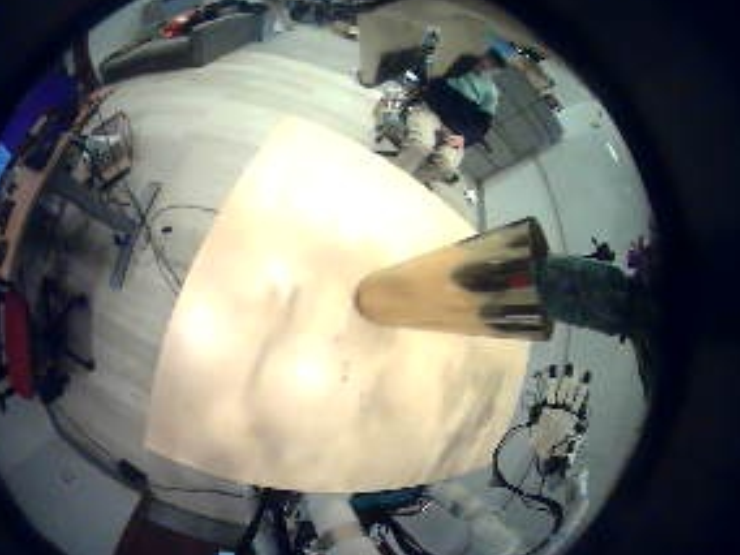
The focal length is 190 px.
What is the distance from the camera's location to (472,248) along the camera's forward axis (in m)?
0.182

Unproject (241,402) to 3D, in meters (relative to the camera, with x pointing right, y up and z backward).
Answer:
(-0.189, -0.195, -0.215)

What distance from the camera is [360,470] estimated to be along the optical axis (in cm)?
29.9

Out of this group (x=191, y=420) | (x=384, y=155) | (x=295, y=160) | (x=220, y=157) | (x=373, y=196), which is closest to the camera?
(x=191, y=420)

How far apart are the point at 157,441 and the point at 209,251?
35.6 centimetres

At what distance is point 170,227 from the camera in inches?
26.08

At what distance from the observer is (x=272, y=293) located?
0.892 ft

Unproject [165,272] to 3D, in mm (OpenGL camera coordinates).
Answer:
(-992, 69, -621)

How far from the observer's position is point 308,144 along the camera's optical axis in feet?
1.161

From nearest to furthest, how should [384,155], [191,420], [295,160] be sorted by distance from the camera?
[191,420] → [295,160] → [384,155]

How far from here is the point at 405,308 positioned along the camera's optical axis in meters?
0.244

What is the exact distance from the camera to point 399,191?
0.450 meters

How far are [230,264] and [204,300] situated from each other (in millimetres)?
70

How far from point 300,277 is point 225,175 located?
1087mm

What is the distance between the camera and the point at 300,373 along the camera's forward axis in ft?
0.898

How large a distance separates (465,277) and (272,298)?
25.3 cm

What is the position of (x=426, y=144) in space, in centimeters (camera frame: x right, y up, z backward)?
(32.3, 67.3, -92.2)

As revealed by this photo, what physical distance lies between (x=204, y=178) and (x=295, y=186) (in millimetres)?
1014

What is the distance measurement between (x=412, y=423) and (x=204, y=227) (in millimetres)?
1200

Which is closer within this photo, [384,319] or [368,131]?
[384,319]

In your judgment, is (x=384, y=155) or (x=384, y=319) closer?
(x=384, y=319)

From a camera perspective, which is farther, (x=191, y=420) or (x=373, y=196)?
(x=373, y=196)

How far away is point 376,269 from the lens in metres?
0.377
